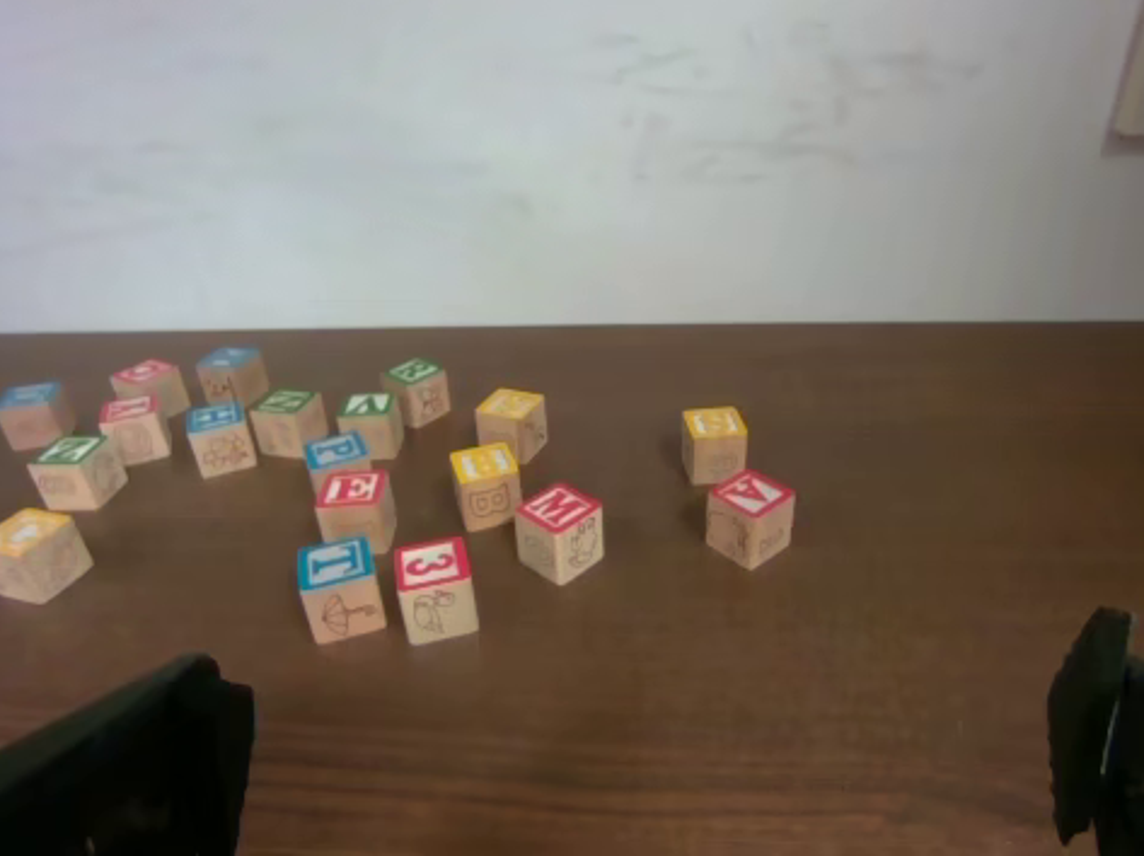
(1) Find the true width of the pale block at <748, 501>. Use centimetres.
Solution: About 4.0 centimetres across.
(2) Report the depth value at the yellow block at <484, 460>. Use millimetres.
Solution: Roughly 402 millimetres from the viewpoint.
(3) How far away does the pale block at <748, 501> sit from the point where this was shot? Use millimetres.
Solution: 365 millimetres or so.
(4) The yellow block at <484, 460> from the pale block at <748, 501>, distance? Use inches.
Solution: Estimated: 5.3 inches.
